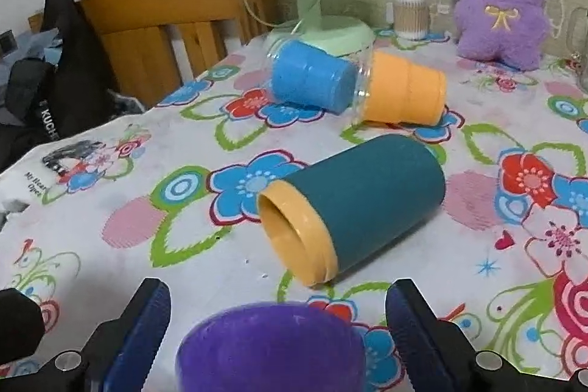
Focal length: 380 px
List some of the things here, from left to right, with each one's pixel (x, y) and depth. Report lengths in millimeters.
1. blue cup: [303, 74]; 353 mm
2. teal cylindrical container: [328, 216]; 192 mm
3. orange cup: [391, 88]; 302 mm

